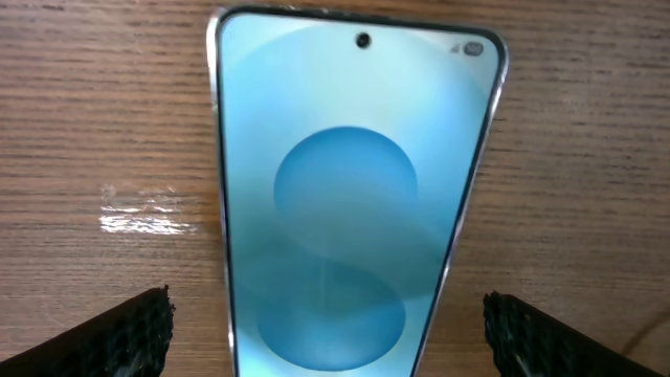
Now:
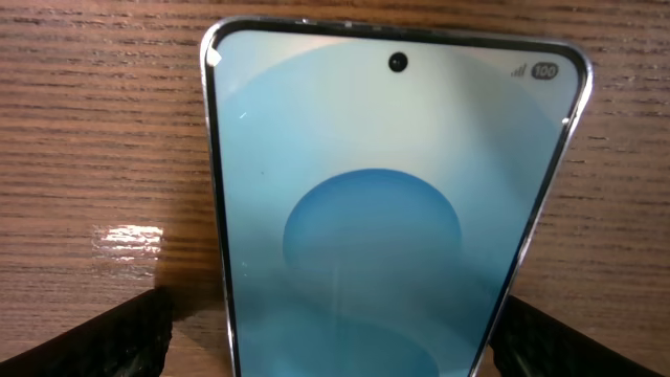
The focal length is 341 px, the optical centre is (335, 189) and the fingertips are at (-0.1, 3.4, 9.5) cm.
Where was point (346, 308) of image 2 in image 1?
[321, 250]
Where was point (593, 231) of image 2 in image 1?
[520, 180]
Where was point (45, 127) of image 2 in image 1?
[65, 96]
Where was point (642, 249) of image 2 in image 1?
[562, 195]
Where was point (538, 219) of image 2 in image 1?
[476, 170]
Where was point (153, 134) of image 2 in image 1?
[156, 101]
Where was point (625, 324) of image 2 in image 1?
[556, 263]
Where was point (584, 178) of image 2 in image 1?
[508, 133]
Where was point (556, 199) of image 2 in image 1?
[488, 152]
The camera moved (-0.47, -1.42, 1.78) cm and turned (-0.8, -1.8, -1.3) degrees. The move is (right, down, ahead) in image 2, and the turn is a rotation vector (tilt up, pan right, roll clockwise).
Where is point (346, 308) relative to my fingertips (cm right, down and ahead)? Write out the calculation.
In image 1: (321, 250)
Lens distortion: small
Without the rotation = (321, 250) rotated by (0.8, 1.8, 1.3) degrees = (330, 245)
Shift in y = 245 - 308 = -63 px
Pixels from centre = 245 - 189 = 56 px
Depth = (focal length × move down - pixels from centre × move ahead) / shift = (341 × (-1.42) - 56 × 1.78) / (-63) = (-484.22 - 99.68) / (-63) = -583.9 / (-63) = 9.3 cm
Right of the camera = (x - centre x) × depth / focal length = (346 - 335) × 9.3 / 341 = 0.3 cm
Down from the camera = (y - centre y) × depth / focal length = (308 - 189) × 9.3 / 341 = 3.2 cm
From the fingertips = (right, down, depth) - fingertips = (0.3, 3.2, 9.3) - (-0.1, 3.4, 9.5) = (0.4, -0.2, -0.2) cm
Between the fingers? yes
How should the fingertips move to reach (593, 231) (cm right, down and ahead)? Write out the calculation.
In image 1: (520, 180)
Lens distortion: small
Without the rotation = (520, 180) rotated by (0.8, 1.8, 1.3) degrees = (534, 179)
Shift in x = 534 - 593 = -59 px
Pixels from centre = 534 - 335 = 199 px
Depth = (focal length × move right - pixels from centre × move ahead) / shift = (341 × (-0.47) - 199 × 1.78) / (-59) = (-160.27 - 354.22) / (-59) = -514.49 / (-59) = 8.7 cm
Right of the camera = (x - centre x) × depth / focal length = (593 - 335) × 8.7 / 341 = 6.6 cm
Down from the camera = (y - centre y) × depth / focal length = (231 - 189) × 8.7 / 341 = 1.1 cm
From the fingertips = (right, down, depth) - fingertips = (6.6, 1.1, 8.7) - (-0.1, 3.4, 9.5) = (6.7, -2.3, -0.8) cm
Between the fingers? no
